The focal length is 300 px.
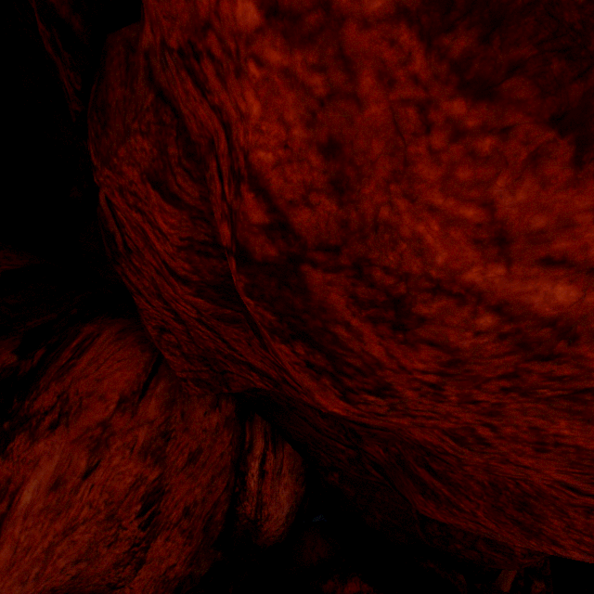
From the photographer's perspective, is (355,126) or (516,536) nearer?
(355,126)

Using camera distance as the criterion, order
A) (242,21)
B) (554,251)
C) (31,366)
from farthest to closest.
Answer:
(31,366)
(242,21)
(554,251)

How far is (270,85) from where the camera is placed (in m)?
1.08

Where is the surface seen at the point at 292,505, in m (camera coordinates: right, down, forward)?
(-0.09, 4.73, 6.74)

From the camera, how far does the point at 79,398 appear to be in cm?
475

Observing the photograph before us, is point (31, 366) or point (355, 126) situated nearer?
point (355, 126)

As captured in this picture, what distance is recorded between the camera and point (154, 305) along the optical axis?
12.3 ft

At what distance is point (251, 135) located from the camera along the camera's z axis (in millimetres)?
1214

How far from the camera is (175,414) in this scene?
535cm

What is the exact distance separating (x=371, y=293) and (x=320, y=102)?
2.40 feet

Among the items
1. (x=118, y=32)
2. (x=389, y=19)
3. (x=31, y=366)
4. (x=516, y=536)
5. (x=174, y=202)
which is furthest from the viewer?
(x=31, y=366)

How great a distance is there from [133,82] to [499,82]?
8.43ft

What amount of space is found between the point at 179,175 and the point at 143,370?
418 cm

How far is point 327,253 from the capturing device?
127 cm

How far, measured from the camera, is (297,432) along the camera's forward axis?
624 cm

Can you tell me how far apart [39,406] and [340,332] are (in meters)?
5.51

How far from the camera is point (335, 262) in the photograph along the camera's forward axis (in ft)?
4.15

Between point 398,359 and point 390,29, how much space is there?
1187 mm

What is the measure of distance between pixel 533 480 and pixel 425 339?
80.1 inches

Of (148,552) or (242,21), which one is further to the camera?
(148,552)

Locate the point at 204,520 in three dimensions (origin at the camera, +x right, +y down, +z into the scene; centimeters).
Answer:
(-175, 424, 564)

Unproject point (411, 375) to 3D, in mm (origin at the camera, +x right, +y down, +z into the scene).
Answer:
(548, 375, 1421)

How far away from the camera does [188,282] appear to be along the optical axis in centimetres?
264
